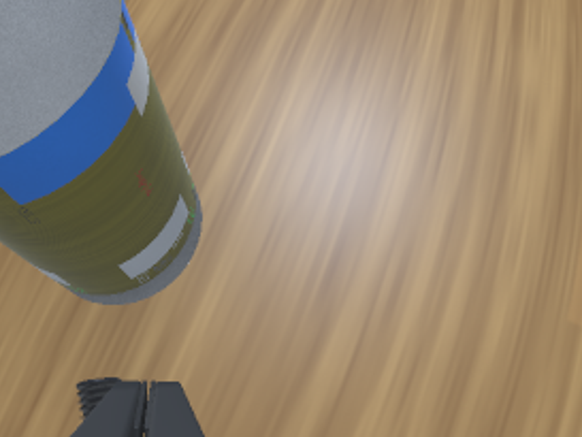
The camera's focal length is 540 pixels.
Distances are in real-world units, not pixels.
As the crow flies, pixel <135, 305> to pixel <489, 290> is 13.0 cm.
From where the picture was taken, pixel <352, 278> is about 19.2 cm away.
As far as I can tell, pixel <237, 58> is 22.9 cm from the camera.
The vector from pixel <352, 278> to pixel <237, 58> has a length of 10.9 cm.
From the lens, pixel <135, 305> is about 18.7 cm away.
The distance between the camera and pixel <489, 290> comes out to 19.0 cm.
